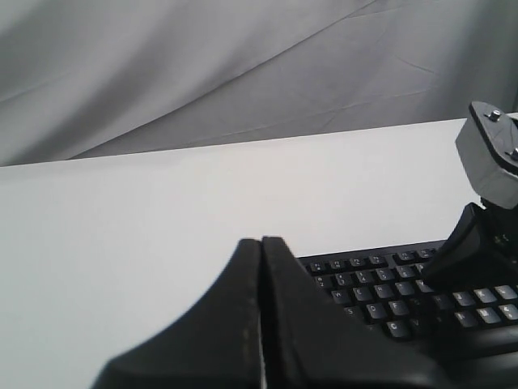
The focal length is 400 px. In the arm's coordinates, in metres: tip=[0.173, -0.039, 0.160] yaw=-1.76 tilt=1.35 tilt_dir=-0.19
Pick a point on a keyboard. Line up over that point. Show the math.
Keyboard: pixel (457, 327)
Where the gripper would land: below the image
Error right in the image ≈ 0.151 m
Error up in the image ≈ 0.116 m
Image right, in the arm's axes = (cos(yaw), sin(yaw)) = (cos(-1.76), sin(-1.76)) = (-0.188, -0.982)
Image up, in the arm's axes = (-sin(yaw), cos(yaw)) = (0.982, -0.188)
Move = error right × image right + error up × image up = 0.151 × (-0.188, -0.982) + 0.116 × (0.982, -0.188) = (0.086, -0.170) m
New position = tip + move = (0.173, -0.039) + (0.086, -0.170) = (0.259, -0.209) m
Distance to move = √(0.086² + (-0.170)²) = 0.191 m
Lined up already (within 0.02 m)? 0.191 ≥ 0.02, so no
